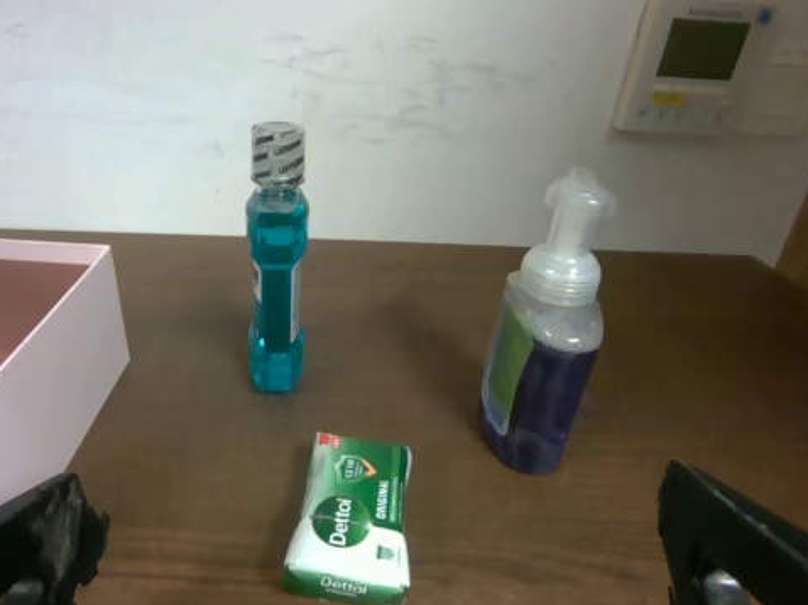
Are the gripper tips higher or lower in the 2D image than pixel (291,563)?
higher
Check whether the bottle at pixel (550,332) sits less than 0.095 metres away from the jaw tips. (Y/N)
N
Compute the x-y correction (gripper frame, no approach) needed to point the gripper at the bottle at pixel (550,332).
0.105 metres right and 0.066 metres down
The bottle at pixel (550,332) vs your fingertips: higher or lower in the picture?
higher
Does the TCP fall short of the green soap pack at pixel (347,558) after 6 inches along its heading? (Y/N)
N
